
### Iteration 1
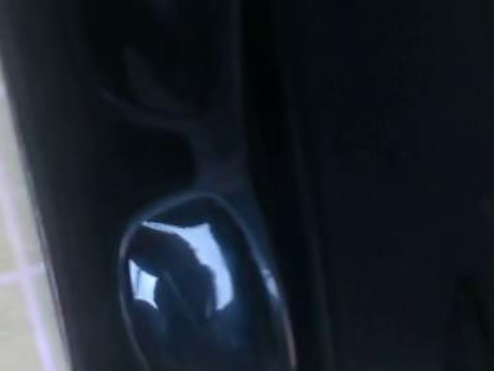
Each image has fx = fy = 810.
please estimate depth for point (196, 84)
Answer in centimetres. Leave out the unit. 20.4
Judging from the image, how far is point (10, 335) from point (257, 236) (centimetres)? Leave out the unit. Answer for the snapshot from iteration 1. 7.2

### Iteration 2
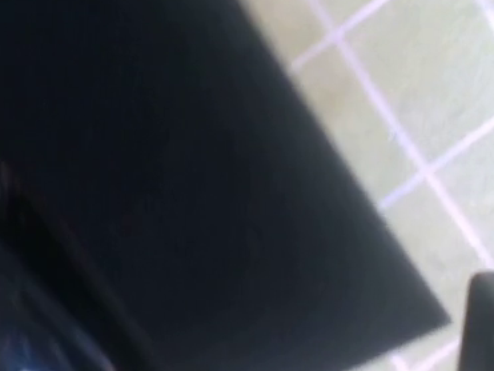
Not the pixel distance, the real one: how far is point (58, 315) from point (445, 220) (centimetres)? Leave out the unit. 12.7
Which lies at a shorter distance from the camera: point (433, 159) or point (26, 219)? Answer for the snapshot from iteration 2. point (26, 219)
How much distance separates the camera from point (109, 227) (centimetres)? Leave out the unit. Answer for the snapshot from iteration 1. 20.8
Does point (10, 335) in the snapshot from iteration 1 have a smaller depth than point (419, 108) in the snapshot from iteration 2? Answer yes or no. yes
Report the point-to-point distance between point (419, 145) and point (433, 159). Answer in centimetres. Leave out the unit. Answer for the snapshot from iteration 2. 0.6
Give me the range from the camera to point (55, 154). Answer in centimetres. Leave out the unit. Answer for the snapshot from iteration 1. 20.2
